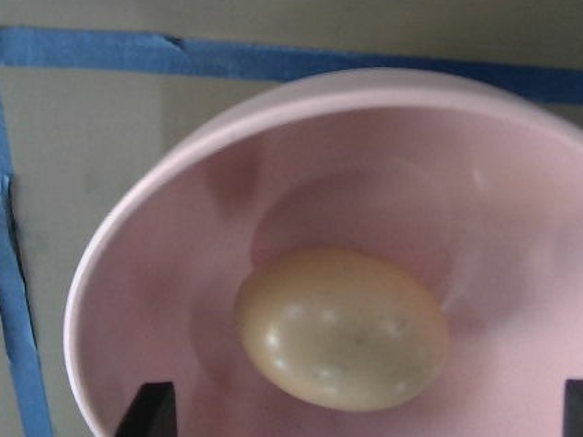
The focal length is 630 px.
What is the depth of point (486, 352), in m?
0.183
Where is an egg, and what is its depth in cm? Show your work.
Pixel: (342, 329)
Endpoints: (237, 294), (443, 363)
Size in pixels = sqrt((443 - 237)^2 + (363 - 294)^2) = 217 px
Actual size: about 5.7 cm
Distance from the camera = focal length * actual size / size in pixels = 630 * 5.7 / 217 = 16.5 cm
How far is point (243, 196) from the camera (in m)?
0.166
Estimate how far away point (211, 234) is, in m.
0.165
